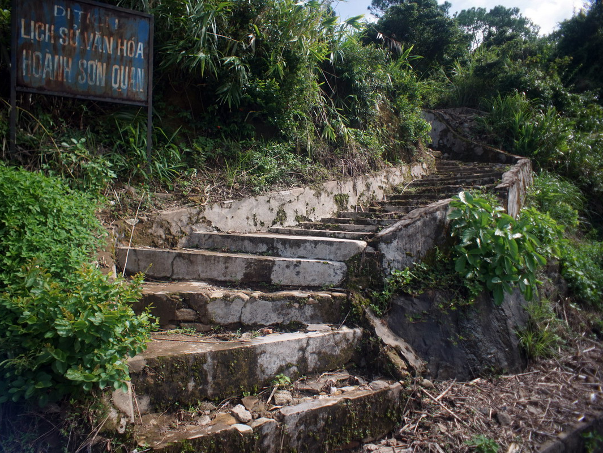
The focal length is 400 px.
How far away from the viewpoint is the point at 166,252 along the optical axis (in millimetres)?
3453

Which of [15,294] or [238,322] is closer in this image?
[15,294]

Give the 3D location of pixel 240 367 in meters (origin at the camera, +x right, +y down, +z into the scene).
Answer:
(-0.36, 0.84, 2.41)

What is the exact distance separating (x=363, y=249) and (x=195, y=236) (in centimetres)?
171

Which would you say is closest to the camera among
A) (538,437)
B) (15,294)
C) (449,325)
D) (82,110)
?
(15,294)

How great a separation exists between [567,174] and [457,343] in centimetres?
515

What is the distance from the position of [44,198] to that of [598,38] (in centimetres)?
1031

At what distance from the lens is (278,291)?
3093mm

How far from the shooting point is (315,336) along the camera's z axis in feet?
8.80

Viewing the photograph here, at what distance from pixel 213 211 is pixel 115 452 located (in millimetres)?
2643

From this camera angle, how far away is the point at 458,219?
335 cm

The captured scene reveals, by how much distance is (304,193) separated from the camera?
4872 mm

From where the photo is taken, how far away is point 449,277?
3.24 meters

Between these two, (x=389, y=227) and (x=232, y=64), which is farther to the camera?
(x=232, y=64)

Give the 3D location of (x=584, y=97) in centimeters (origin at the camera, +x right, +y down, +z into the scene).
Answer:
(591, -270, 820)

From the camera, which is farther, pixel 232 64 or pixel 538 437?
pixel 232 64

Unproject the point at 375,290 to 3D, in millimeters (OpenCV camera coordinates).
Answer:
(577, 501, 3119)

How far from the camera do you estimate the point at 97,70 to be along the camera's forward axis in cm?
376

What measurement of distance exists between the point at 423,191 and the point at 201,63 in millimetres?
3317

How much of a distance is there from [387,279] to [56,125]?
3.42 meters

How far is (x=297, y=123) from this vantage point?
17.3 feet

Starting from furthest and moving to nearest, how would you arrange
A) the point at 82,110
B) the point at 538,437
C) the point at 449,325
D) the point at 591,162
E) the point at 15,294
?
the point at 591,162 > the point at 82,110 > the point at 449,325 > the point at 538,437 > the point at 15,294

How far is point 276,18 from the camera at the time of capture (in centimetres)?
510
